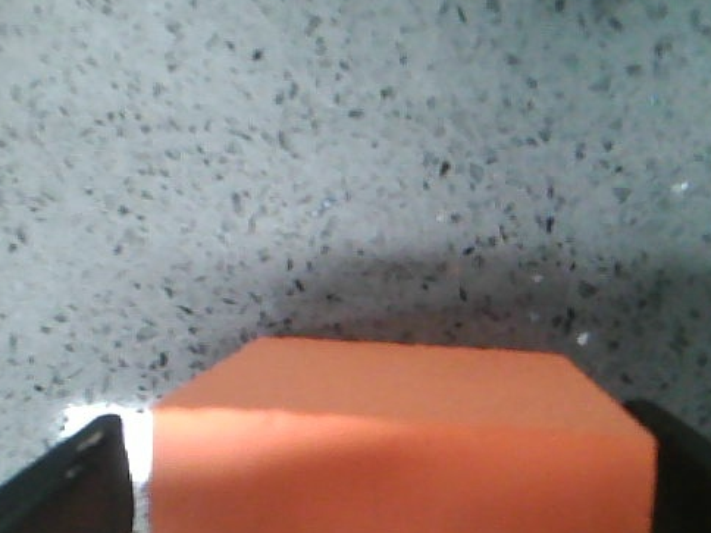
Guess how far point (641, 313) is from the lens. That's 14cm.
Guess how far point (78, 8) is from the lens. That's 15cm.
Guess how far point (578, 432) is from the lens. That's 8cm.
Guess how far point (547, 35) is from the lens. That's 14cm.
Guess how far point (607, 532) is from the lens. That's 8cm.
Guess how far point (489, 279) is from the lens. That's 14cm.
